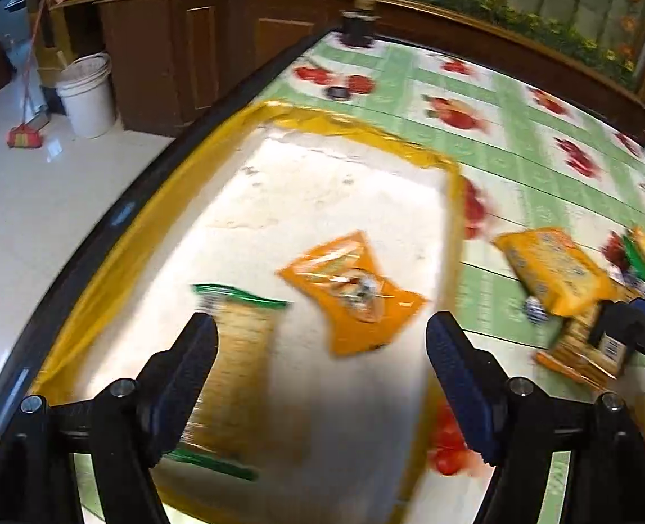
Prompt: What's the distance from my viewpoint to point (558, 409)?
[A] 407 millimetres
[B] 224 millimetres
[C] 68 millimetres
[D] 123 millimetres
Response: C

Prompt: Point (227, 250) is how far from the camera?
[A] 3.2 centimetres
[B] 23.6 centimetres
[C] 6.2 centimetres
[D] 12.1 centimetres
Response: B

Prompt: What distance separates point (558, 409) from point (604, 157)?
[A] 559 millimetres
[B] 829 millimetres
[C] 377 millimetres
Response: A

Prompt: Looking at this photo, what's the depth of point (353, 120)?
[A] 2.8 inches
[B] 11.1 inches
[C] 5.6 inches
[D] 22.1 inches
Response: B

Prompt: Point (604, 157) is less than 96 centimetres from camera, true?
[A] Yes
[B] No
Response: A

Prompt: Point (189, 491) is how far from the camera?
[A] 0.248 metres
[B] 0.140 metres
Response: B

